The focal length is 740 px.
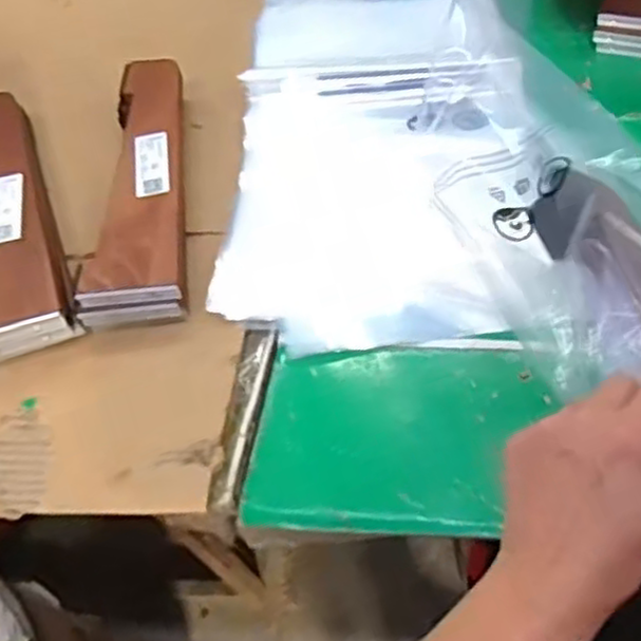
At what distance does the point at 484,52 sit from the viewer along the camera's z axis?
59.0cm

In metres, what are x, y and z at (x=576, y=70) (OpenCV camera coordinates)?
(0.279, -0.275, 0.750)

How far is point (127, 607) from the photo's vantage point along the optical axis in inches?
45.34

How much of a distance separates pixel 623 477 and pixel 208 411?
1.187 ft

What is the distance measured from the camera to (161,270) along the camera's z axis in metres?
0.644

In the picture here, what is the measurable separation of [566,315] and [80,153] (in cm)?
54.2

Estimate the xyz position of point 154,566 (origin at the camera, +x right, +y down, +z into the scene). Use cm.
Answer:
(-21.9, 34.5, 116.2)

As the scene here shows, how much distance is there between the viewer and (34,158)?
77.7cm

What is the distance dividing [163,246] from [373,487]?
10.61 inches

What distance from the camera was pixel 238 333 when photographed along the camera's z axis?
2.113 feet

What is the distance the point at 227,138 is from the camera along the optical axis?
30.41 inches

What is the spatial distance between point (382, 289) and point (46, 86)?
0.450 meters

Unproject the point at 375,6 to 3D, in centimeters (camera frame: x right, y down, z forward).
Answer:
(6.8, -37.3, 85.3)

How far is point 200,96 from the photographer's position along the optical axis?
2.648 ft

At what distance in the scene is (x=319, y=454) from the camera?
1.915 feet

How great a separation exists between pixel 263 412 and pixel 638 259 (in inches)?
12.51

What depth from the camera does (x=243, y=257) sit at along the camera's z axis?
681 millimetres

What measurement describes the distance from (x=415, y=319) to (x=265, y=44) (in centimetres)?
40.1
